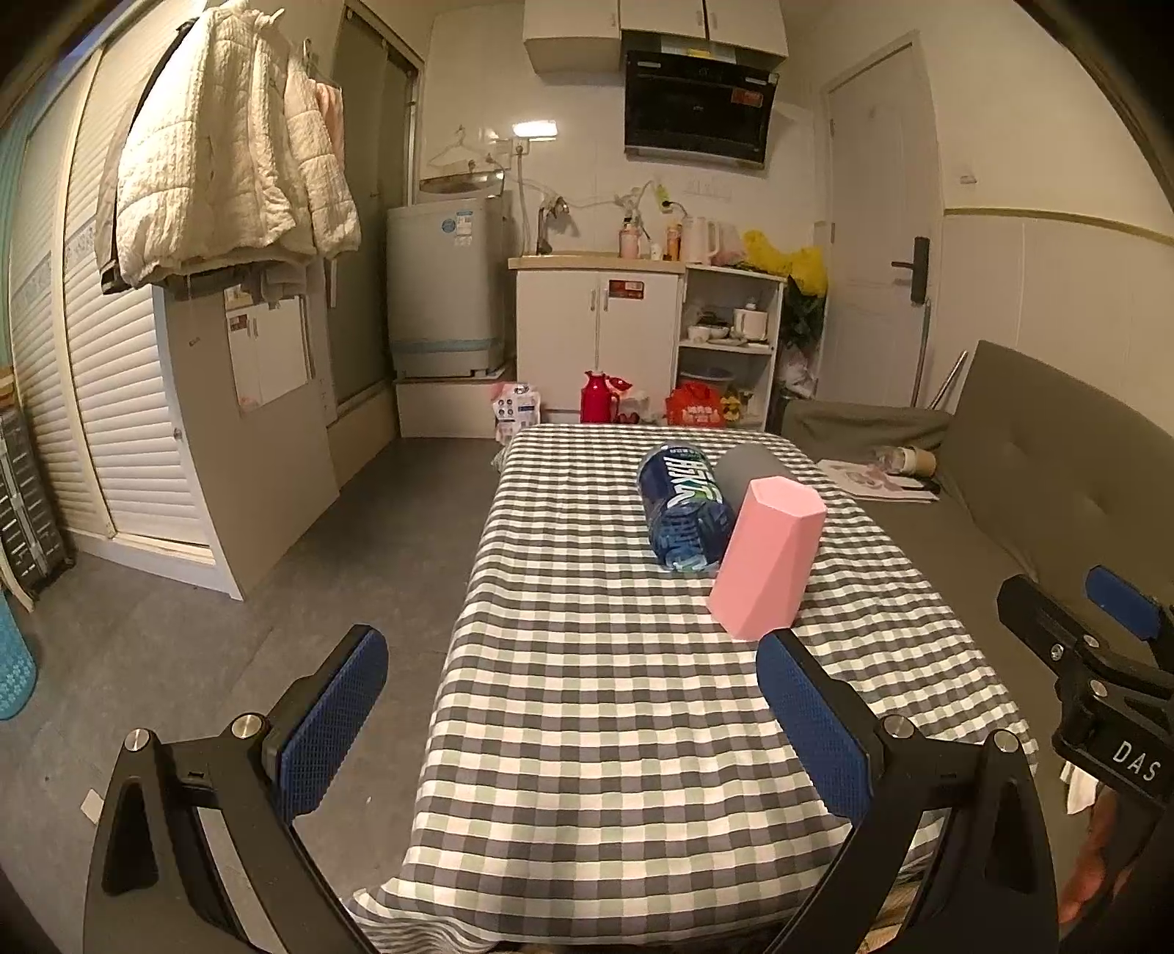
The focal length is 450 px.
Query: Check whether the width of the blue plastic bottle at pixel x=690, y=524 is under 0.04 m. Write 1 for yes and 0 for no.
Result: 0
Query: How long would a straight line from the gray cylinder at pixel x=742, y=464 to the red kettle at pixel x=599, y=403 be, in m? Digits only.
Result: 1.306
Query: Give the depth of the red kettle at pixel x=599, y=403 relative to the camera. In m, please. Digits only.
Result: 1.637
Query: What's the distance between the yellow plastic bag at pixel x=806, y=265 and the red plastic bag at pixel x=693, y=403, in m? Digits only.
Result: 0.958
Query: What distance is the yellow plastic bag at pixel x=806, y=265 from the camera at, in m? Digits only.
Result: 1.743
